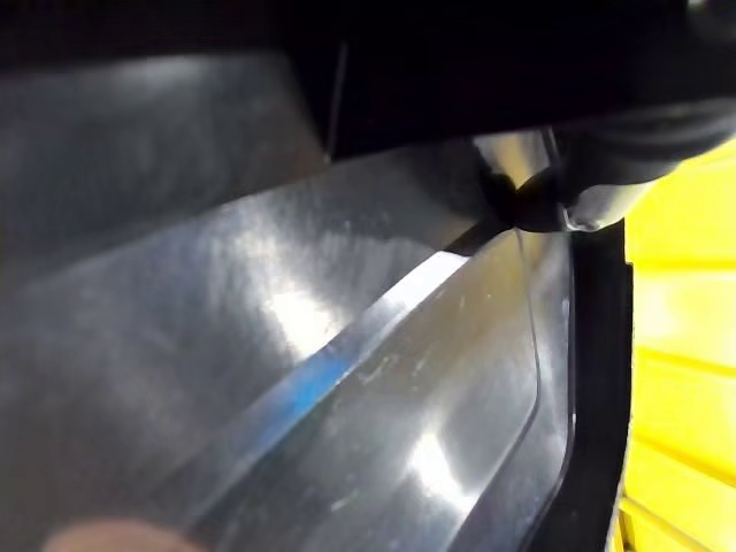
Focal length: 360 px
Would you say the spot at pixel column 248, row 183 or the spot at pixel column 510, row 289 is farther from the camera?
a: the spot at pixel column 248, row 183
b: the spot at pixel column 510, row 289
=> b
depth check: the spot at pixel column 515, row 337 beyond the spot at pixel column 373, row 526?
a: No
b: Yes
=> b
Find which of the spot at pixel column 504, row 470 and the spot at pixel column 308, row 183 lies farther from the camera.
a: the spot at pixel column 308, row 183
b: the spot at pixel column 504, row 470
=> b
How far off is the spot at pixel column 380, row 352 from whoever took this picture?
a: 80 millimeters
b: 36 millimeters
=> a
